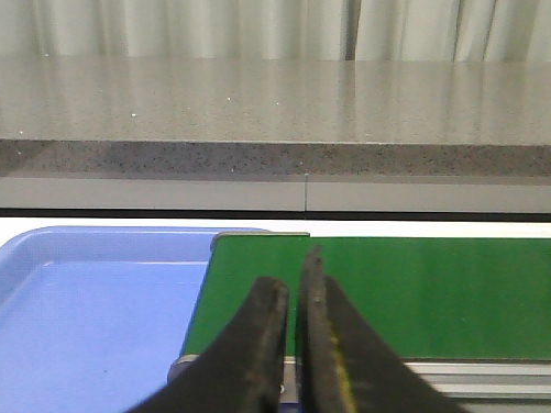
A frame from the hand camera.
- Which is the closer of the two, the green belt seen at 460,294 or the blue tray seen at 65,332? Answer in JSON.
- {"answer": "green belt"}
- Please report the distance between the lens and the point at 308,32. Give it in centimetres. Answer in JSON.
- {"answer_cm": 114.4}
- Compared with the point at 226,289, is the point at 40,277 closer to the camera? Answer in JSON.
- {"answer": false}
